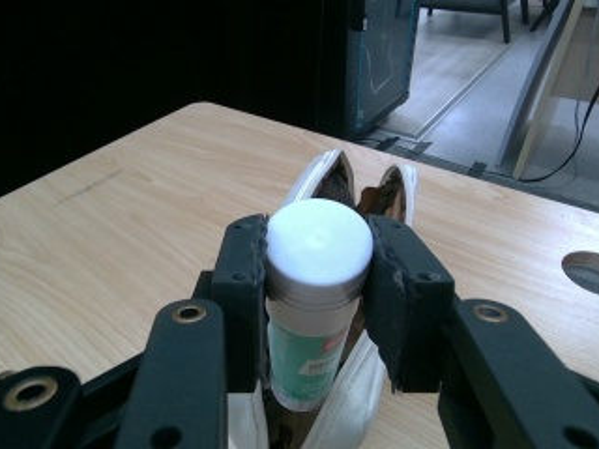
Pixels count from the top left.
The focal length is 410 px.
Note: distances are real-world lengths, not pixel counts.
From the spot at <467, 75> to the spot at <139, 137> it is 226.6 centimetres.
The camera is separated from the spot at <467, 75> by 234.5 centimetres.
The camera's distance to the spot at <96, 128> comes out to 96.9 centimetres.
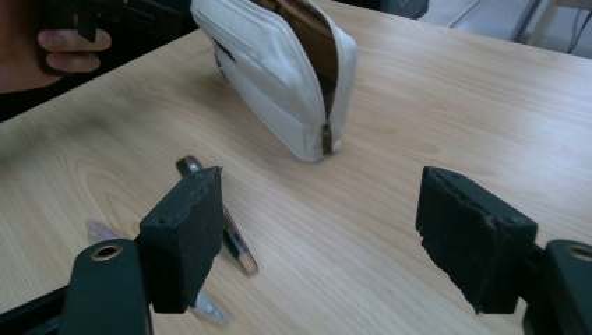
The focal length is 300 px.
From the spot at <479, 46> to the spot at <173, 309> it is 46.8 centimetres.
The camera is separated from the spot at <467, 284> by 7.6 centimetres.
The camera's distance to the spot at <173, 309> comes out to 7.0 centimetres.
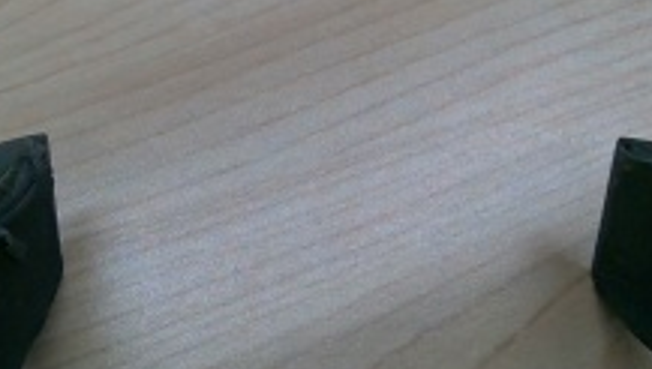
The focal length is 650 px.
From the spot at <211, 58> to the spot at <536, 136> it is 5.8 centimetres.
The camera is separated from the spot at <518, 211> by 10.8 centimetres.
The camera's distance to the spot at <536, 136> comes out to 11.4 centimetres.
